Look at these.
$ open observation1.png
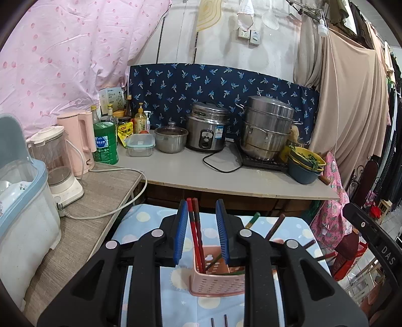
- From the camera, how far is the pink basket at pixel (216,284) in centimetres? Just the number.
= 21.8
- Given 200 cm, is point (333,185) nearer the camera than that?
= yes
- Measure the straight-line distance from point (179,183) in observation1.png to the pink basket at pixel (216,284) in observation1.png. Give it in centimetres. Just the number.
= 41.7
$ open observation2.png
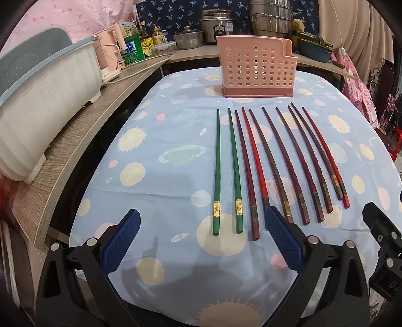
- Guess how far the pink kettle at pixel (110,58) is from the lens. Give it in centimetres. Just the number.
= 48.7
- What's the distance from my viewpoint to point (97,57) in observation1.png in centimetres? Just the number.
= 54.7
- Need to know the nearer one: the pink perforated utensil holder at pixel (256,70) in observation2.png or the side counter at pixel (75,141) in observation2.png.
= side counter
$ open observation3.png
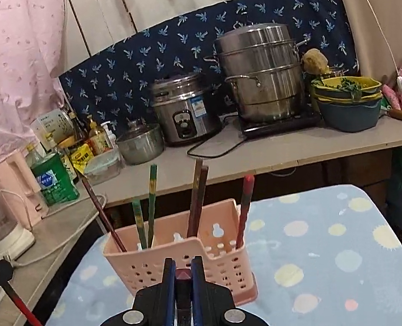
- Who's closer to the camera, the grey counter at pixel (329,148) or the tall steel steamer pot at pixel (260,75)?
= grey counter
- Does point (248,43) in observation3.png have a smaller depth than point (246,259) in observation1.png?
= no
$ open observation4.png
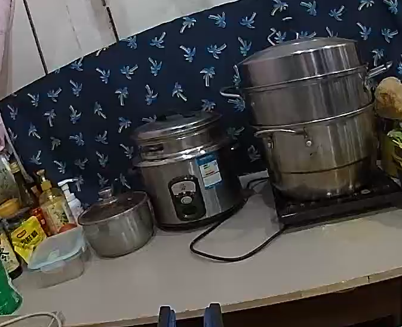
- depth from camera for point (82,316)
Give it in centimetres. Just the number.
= 64.2
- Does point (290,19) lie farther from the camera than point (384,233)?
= yes
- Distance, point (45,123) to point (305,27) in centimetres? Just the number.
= 87.1
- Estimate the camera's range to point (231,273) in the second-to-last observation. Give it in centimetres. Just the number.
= 32.0
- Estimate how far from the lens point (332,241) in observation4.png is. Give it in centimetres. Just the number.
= 67.0
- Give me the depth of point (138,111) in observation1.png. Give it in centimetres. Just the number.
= 93.1
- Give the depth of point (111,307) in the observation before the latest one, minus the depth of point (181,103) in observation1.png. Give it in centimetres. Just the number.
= -63.3
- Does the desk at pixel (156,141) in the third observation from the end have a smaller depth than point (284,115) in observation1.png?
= yes
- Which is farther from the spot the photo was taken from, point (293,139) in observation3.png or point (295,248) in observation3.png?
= point (293,139) in observation3.png
